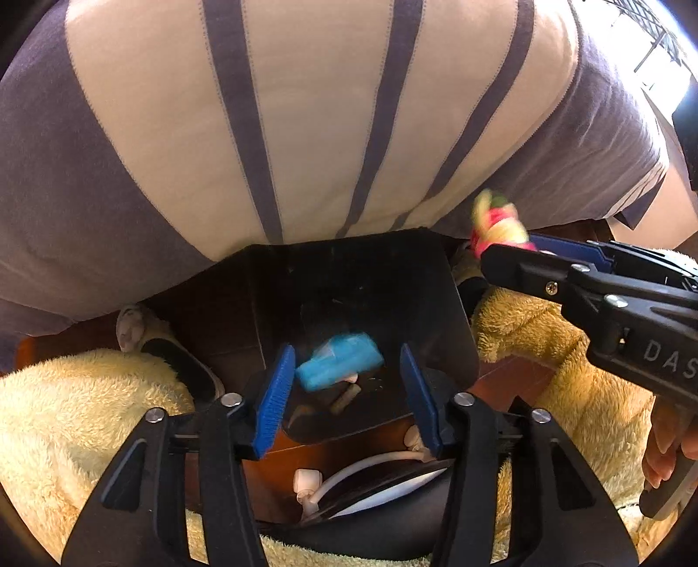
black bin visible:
Yes
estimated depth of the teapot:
Can't see any teapot
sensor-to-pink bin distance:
Not in view
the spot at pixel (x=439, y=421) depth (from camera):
6.5 cm
